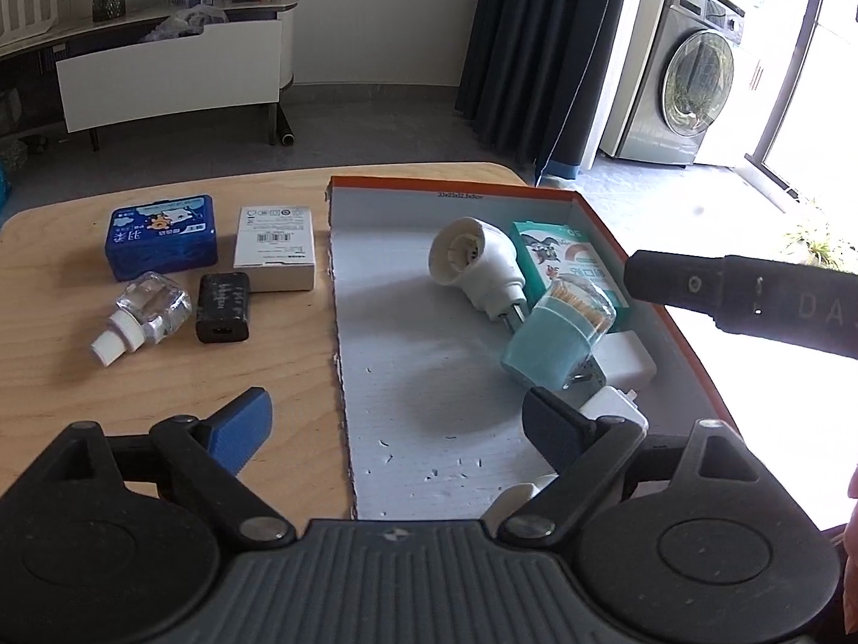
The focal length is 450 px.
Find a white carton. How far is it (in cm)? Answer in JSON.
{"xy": [274, 236], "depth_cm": 31.6}
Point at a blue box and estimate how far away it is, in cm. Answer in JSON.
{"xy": [167, 236], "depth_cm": 29.3}
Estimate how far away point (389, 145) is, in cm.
135.2
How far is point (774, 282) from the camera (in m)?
0.08
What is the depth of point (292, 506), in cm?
20.3
